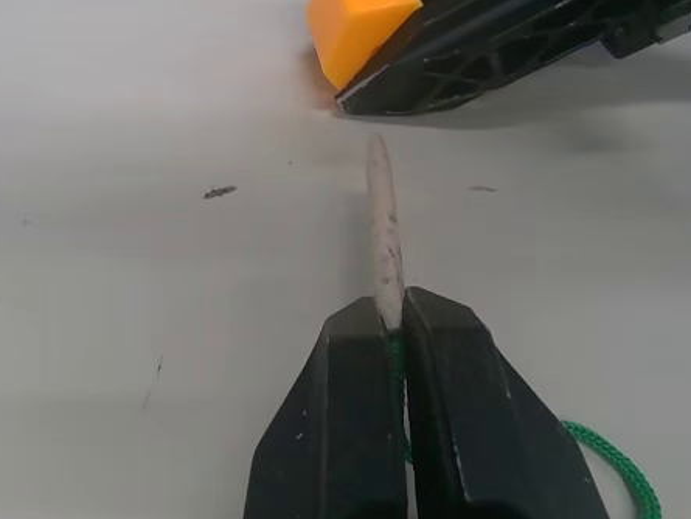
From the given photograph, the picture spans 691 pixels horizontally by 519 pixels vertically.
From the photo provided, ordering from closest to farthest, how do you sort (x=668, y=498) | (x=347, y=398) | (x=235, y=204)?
(x=347, y=398)
(x=668, y=498)
(x=235, y=204)

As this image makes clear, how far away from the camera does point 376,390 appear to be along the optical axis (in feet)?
0.224

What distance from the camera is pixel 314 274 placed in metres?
0.126

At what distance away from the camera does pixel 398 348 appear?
86mm

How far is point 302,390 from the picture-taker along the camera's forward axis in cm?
7.5

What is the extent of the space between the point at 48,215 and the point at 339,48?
80mm

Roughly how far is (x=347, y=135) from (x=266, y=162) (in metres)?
0.022

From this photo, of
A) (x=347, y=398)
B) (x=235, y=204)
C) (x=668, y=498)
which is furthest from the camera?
(x=235, y=204)

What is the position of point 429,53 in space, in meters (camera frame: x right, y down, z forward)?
(0.019, -0.047, 0.140)

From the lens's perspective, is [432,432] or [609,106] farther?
[609,106]

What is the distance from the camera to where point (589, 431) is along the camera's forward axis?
10.4 centimetres

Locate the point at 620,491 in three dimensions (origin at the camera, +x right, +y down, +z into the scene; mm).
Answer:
(45, 38, 99)

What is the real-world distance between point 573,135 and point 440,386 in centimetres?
10.7

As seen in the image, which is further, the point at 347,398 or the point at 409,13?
the point at 409,13

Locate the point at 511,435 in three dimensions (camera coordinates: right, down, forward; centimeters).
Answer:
(1.7, 1.8, 6.3)

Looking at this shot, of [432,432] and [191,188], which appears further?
[191,188]

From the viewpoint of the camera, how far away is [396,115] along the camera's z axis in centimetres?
15.9

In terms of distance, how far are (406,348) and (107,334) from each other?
63 mm

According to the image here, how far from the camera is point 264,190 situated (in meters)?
0.142

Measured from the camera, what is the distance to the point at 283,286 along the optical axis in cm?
12.4

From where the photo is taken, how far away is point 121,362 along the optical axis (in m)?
0.113
